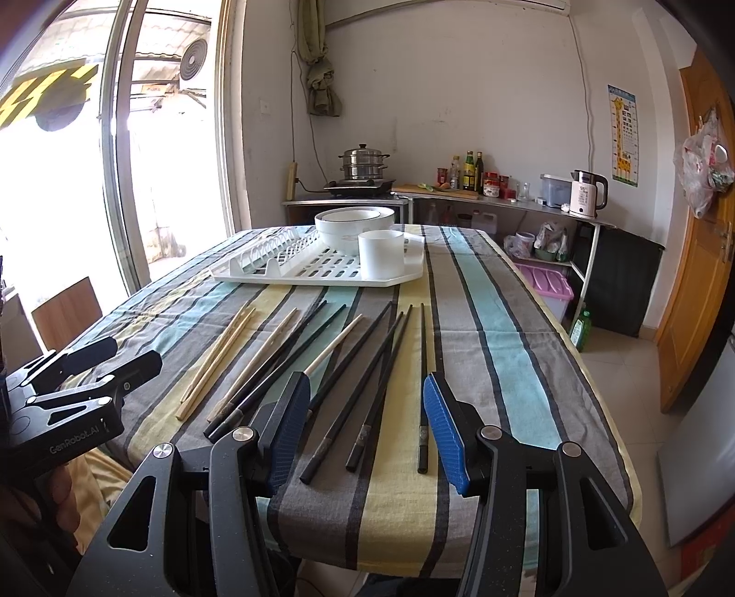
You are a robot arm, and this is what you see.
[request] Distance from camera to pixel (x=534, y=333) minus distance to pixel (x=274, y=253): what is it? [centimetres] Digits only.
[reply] -27.1
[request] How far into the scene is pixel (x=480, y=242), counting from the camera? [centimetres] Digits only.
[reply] 61.6
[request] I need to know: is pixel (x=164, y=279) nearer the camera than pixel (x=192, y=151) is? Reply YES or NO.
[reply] YES
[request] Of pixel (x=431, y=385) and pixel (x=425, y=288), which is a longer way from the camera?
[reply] pixel (x=425, y=288)
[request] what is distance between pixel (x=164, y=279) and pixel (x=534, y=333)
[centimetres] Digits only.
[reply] 67.2
